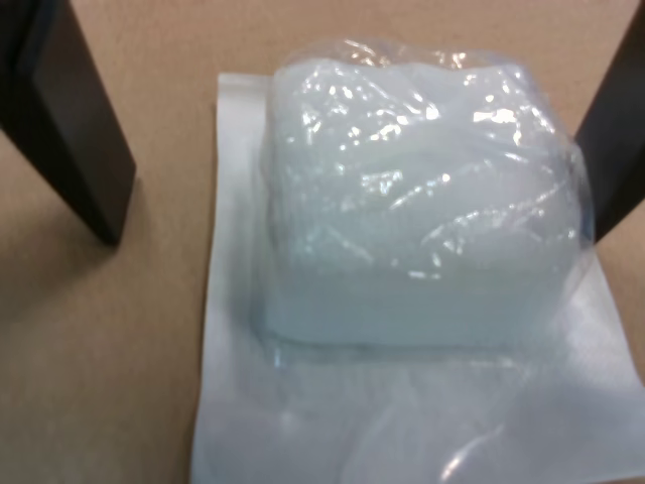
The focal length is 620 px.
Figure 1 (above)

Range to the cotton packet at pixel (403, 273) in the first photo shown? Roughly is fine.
About 9cm
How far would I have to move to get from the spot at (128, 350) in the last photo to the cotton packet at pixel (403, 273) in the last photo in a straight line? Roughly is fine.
About 5cm
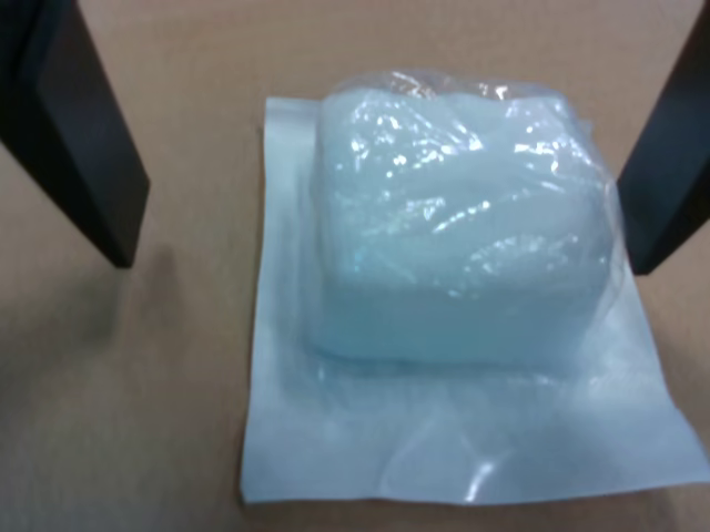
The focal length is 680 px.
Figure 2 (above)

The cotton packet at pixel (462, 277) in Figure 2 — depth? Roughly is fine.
About 10cm
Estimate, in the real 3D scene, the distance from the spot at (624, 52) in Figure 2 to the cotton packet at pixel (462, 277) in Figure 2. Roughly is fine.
About 11cm
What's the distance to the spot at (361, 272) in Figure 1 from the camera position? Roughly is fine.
About 9cm
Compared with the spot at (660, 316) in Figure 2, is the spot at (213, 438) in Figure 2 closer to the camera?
Yep
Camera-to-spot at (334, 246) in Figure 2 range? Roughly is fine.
About 11cm
